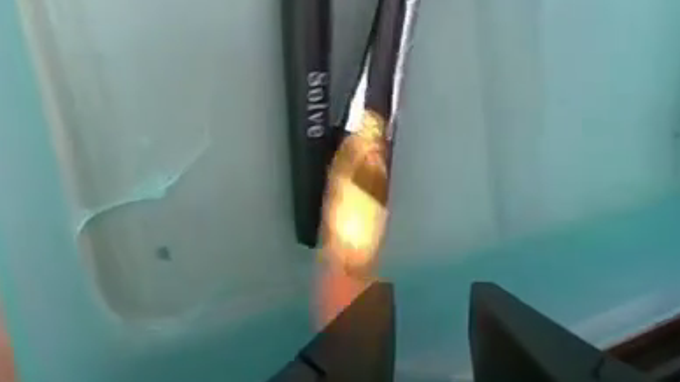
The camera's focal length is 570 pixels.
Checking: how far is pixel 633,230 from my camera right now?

roughly 189 mm

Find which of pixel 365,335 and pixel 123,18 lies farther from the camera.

pixel 123,18

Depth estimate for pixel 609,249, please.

roughly 177 mm

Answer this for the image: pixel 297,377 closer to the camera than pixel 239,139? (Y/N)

Y

